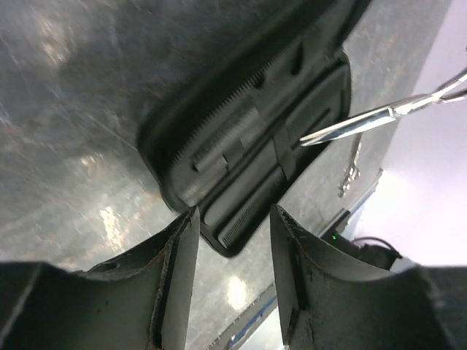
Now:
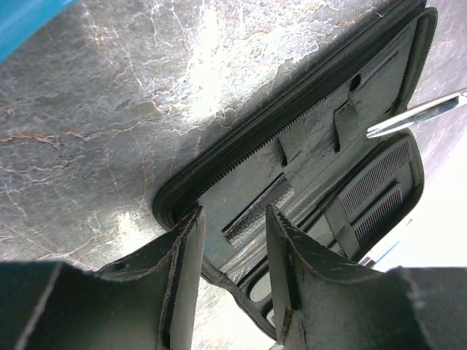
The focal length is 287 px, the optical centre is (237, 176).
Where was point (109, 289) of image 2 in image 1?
on the gripper
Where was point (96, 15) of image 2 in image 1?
out of view
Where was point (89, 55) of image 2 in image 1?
out of view
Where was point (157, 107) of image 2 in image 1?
out of view
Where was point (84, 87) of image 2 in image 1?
out of view
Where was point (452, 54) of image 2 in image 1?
out of view
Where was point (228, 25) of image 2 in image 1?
out of view
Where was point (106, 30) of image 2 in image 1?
out of view
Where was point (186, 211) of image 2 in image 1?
on the gripper
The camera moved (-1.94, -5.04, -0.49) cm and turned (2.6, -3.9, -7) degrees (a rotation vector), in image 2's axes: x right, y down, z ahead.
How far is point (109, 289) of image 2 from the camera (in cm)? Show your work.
In image 1: it moves with the camera, so can't triangulate
Estimated depth ≈ 4.3 cm
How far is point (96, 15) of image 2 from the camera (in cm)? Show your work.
In image 1: out of view, so can't triangulate
Estimated depth ≈ 8.3 cm
